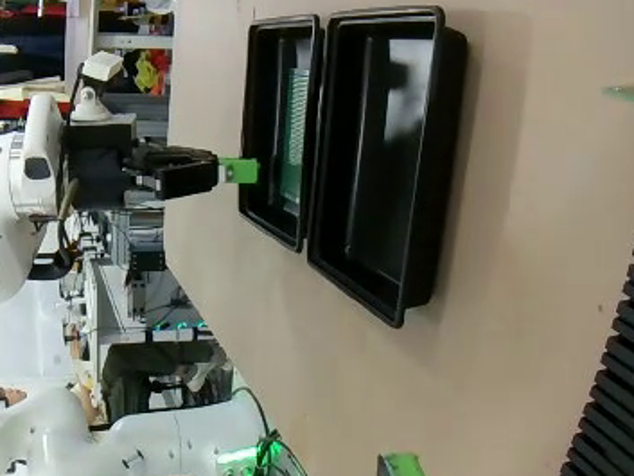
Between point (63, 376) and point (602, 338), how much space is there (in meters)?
2.75

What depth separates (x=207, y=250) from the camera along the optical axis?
2.801ft

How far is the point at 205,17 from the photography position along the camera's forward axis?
2.749ft

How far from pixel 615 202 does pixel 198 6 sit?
732 mm

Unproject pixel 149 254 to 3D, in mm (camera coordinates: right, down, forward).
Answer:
(-731, 65, 2794)

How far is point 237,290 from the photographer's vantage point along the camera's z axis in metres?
0.75

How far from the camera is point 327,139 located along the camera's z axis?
48.0 cm

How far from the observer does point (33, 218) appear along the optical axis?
58.2cm

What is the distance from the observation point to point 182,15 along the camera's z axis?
948mm

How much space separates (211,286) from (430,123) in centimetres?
54.0

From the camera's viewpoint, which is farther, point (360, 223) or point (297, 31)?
point (297, 31)

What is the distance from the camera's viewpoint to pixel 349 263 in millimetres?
480

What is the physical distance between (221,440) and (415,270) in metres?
0.73

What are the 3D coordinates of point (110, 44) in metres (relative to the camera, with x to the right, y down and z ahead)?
(-0.755, -0.748, 2.300)

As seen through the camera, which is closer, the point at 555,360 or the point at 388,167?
the point at 555,360

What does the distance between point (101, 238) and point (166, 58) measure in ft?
6.15

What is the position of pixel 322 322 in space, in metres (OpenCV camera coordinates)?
(0.005, 0.071, 0.548)

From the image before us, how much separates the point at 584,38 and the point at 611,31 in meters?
0.02

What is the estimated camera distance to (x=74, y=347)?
268.3cm

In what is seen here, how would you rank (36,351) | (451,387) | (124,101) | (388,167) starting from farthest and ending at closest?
(124,101) → (36,351) → (388,167) → (451,387)

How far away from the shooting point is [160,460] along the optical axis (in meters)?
0.96

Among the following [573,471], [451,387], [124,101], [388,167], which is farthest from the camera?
[124,101]

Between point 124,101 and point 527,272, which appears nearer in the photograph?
point 527,272
